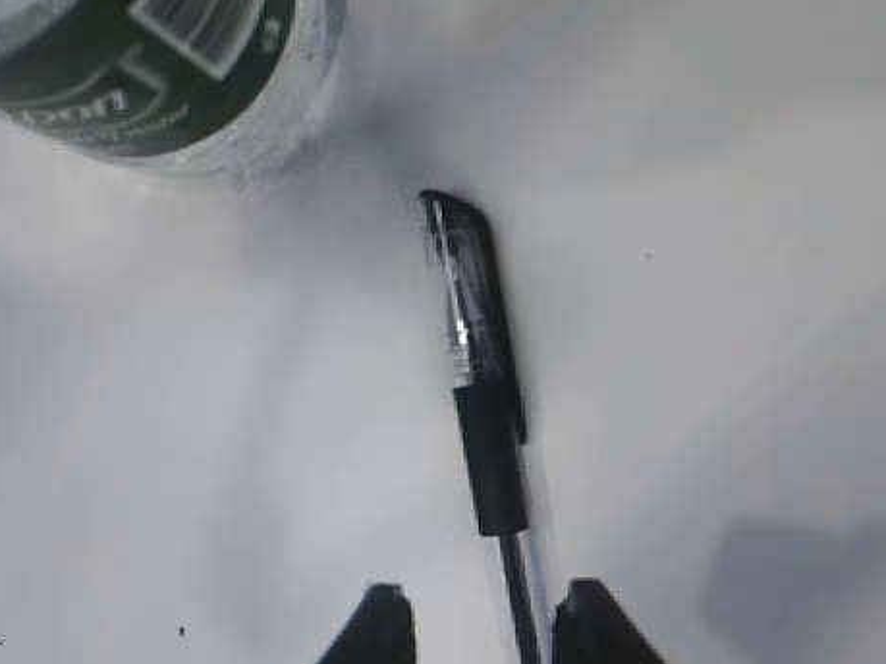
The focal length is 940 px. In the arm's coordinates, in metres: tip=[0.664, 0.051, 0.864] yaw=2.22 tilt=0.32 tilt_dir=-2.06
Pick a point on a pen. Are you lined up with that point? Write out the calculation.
Pen: pixel (481, 400)
Spot straight below the gripper: (518, 497)
Error right in the image: about -0.007 m
Error up in the image: about 0.019 m
Image right, in the arm's axes = (cos(yaw), sin(yaw)) = (cos(2.22), sin(2.22)) = (-0.605, 0.797)
Image up, in the arm's axes = (-sin(yaw), cos(yaw)) = (-0.797, -0.605)
Move = error right * image right + error up * image up = -0.007 * (-0.605, 0.797) + 0.019 * (-0.797, -0.605) = (-0.011, -0.017) m
New position = tip + move = (0.664, 0.051) + (-0.011, -0.017) = (0.653, 0.034) m
Length of the move = sqrt((-0.011)^2 + (-0.017)^2) = 0.02025 m
Lined up (within 0.02 m)? 0.02025 >= 0.02, so no
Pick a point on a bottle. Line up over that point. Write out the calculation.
Bottle: pixel (118, 62)
Spot straight below the gripper: (518, 497)
Error right in the image: about -0.051 m
Error up in the image: about 0.071 m
Image right, in the arm's axes = (cos(yaw), sin(yaw)) = (cos(2.22), sin(2.22)) = (-0.605, 0.797)
Image up, in the arm's axes = (-sin(yaw), cos(yaw)) = (-0.797, -0.605)
Move = error right * image right + error up * image up = -0.051 * (-0.605, 0.797) + 0.071 * (-0.797, -0.605) = (-0.026, -0.084) m
New position = tip + move = (0.664, 0.051) + (-0.026, -0.084) = (0.638, -0.033) m
Length of the move = sqrt((-0.026)^2 + (-0.084)^2) = 0.088 m
Lined up before the move (within 0.02 m)? 0.088 >= 0.02, so no
